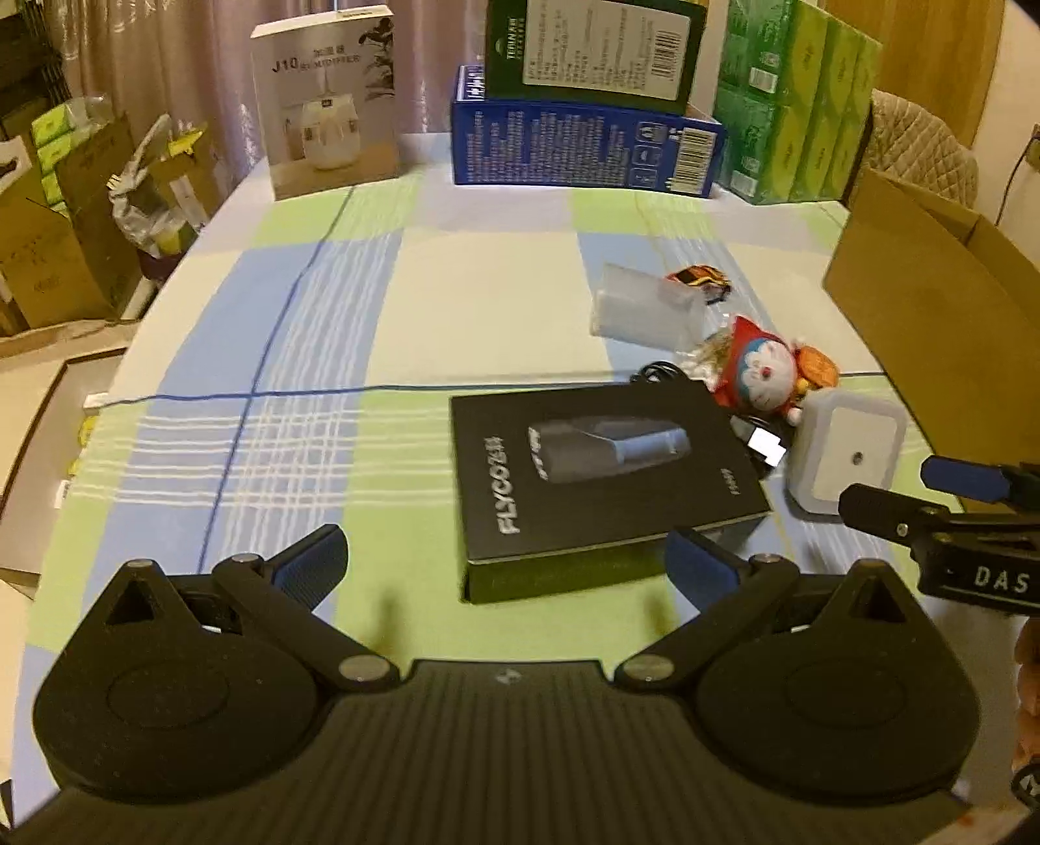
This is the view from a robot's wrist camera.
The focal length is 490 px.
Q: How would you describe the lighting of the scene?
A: Bright indoor lighting
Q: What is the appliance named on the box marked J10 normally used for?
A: It is normally used to add moisture to the air.
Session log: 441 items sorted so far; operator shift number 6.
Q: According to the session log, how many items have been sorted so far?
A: The log states that 441 items have been sorted so far.
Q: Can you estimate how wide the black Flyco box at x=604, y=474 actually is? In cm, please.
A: 8.7 cm
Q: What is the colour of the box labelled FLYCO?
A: Black
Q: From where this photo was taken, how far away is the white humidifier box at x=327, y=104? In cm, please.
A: 36.8 cm
